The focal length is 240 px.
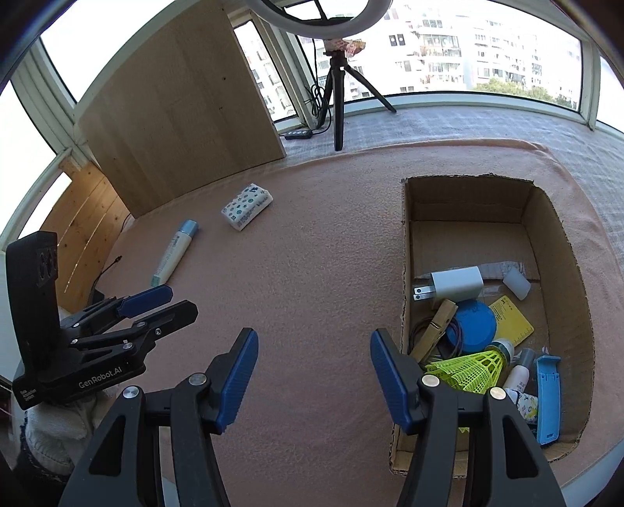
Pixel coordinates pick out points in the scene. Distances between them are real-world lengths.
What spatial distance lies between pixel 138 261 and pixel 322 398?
0.51m

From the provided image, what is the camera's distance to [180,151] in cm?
44.1

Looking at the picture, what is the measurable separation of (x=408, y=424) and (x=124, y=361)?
148 millimetres

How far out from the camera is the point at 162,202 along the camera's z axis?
0.56 meters

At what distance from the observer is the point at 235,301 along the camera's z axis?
0.964 ft

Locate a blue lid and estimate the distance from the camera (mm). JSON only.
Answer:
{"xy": [474, 324], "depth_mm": 167}

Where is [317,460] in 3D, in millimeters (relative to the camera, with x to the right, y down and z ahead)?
(4, 172, 168)

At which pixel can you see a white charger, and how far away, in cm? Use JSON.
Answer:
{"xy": [454, 283], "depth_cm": 17.6}

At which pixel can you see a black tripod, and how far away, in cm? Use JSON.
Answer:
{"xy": [338, 98], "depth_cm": 34.7}

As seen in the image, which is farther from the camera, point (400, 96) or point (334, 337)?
point (400, 96)

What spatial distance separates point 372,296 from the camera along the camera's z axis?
0.24m

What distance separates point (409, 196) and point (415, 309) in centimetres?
11.6

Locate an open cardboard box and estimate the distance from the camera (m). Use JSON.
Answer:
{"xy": [408, 250], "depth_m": 0.191}

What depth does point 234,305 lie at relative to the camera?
29.0 cm

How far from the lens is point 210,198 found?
46.4cm

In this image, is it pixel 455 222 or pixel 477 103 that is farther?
pixel 477 103

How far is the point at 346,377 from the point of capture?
0.20m

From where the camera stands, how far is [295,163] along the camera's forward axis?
1.388ft

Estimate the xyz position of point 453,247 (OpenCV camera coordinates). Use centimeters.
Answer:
(15.1, -2.5, 22.7)

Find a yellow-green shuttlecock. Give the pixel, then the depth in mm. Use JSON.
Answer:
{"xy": [468, 369], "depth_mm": 126}

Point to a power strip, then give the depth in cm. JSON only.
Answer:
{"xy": [298, 135], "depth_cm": 46.9}

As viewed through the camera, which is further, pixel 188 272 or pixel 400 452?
pixel 188 272

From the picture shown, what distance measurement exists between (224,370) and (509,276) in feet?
0.81
